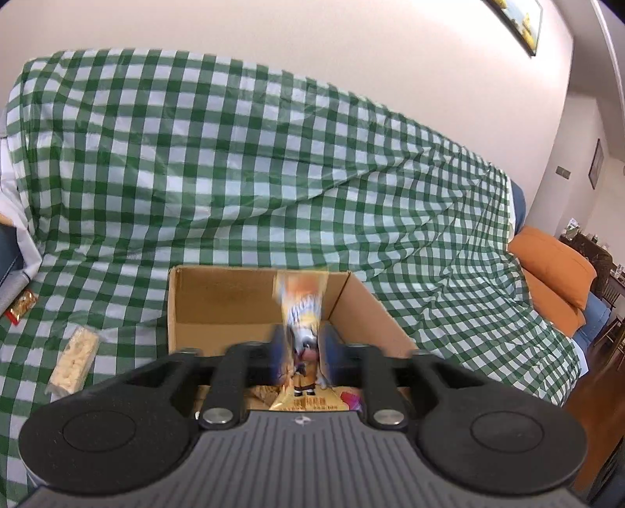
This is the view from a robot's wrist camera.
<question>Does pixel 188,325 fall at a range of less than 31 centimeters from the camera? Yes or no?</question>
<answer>no</answer>
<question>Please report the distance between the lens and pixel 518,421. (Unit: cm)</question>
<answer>4.7 centimeters</answer>
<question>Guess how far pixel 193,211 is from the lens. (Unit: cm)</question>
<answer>53.8 centimeters</answer>
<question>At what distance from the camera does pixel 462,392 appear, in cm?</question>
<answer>6.4 centimeters</answer>
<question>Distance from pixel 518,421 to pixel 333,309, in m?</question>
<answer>0.455 meters</answer>
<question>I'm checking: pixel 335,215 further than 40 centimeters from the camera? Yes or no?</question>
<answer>yes</answer>
